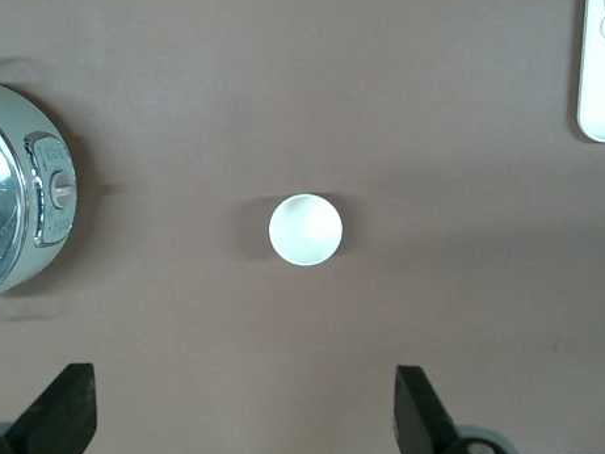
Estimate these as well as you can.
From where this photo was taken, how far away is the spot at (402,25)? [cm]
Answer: 58.5 cm
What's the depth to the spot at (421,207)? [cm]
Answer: 62.7 cm
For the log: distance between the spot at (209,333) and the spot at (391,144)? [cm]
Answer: 32.8 cm
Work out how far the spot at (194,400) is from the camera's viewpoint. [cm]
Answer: 66.8 cm
